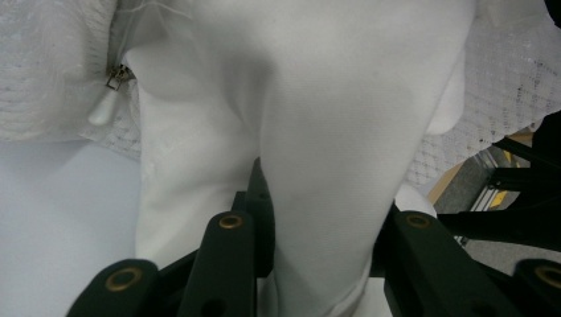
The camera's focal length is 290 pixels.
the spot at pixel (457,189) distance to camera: 1.278 meters
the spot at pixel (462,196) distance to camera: 1.292 meters
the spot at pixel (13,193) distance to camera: 0.136 meters
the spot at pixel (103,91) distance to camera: 0.145 meters
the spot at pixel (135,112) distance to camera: 0.150 meters
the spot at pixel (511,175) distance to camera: 1.301 meters
